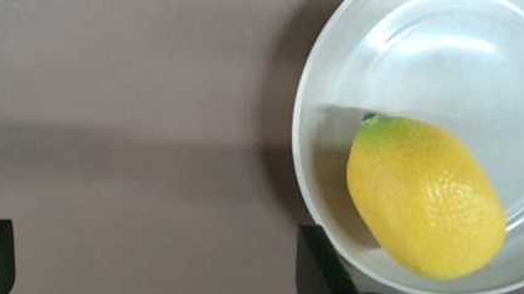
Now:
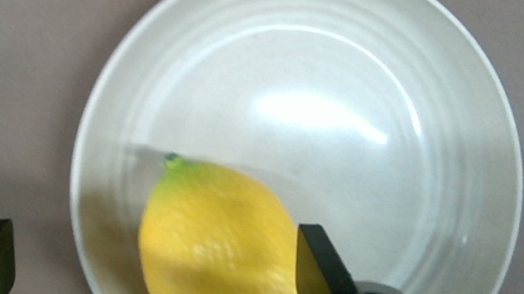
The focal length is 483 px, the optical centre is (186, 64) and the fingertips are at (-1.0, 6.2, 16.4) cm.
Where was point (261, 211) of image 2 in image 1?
[457, 153]
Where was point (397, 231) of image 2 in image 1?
out of view
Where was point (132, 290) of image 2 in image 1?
[325, 197]
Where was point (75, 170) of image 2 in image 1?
[294, 131]
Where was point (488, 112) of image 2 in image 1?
out of view
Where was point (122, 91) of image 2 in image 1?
[317, 66]
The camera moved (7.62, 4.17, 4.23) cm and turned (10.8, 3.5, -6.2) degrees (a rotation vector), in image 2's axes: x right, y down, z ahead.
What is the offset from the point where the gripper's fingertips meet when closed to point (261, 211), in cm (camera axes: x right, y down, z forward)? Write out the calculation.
Match in image 1: (457, 153)
Lens distortion: small
Without the rotation = (457, 153) rotated by (-10.8, -3.5, 6.2) degrees = (418, 276)
Disparity in x = 418 − 261 = 157 px
Pixels from centre = 418 − 186 = 232 px
Depth = (focal length × move right − pixels from centre × move ahead) ÷ disparity = (483 × 7.62 − 232 × 4.23) ÷ 157 = (3680.46 − 981.36) ÷ 157 = 2699.1 ÷ 157 = 17.2 cm
Right of the camera = (x − centre x) × depth ÷ focal length = (261 − 186) × 17.2 ÷ 483 = 2.7 cm
Down from the camera = (y − centre y) × depth ÷ focal length = (211 − 64) × 17.2 ÷ 483 = 5.2 cm
From the fingertips = (right, down, depth) − fingertips = (2.7, 5.2, 17.2) − (-1.0, 6.2, 16.4) = (3.7, -1.0, 0.8) cm
Between the fingers? maybe
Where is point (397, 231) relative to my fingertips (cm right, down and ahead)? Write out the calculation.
Match in image 1: out of view, so can't triangulate
Depth ≈ 22.6 cm
Right of the camera ≈ 10.0 cm
Down from the camera ≈ 7.9 cm
From the fingertips = (right, down, depth) − fingertips = (10.0, 7.9, 22.6) − (-1.0, 6.2, 16.4) = (11.0, 1.7, 6.2) cm
Between the fingers? no
